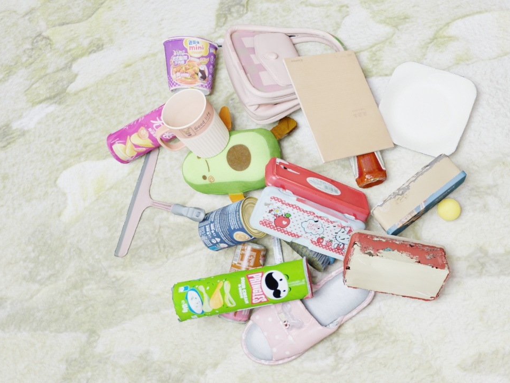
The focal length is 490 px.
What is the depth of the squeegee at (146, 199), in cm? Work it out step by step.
Edges: (114, 253), (205, 212)
Actual size across the line of sight ≈ 19.4 cm
Apparent size = √((205 - 114)² + (253 - 212)²) = 100 px
Depth = focal length × actual size / apparent size = 490 × 19.4 / 100 = 95.1 cm
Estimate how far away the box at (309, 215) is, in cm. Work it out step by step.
Edges: (263, 190), (364, 229)
Actual size across the line of sight ≈ 19.1 cm
Apparent size = √((364 - 263)² + (229 - 190)²) = 108 px
Depth = focal length × actual size / apparent size = 490 × 19.1 / 108 = 86.7 cm
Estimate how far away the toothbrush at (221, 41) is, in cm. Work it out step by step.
Edges: (215, 42), (292, 38)
Actual size across the line of sight ≈ 16.2 cm
Apparent size = √((292 - 215)² + (42 - 38)²) = 77 px
Depth = focal length × actual size / apparent size = 490 × 16.2 / 77 = 103.1 cm
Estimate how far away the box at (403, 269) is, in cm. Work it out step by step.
Edges: (344, 255), (449, 274)
Actual size across the line of sight ≈ 17.9 cm
Apparent size = √((449 - 344)² + (274 - 255)²) = 107 px
Depth = focal length × actual size / apparent size = 490 × 17.9 / 107 = 82.0 cm
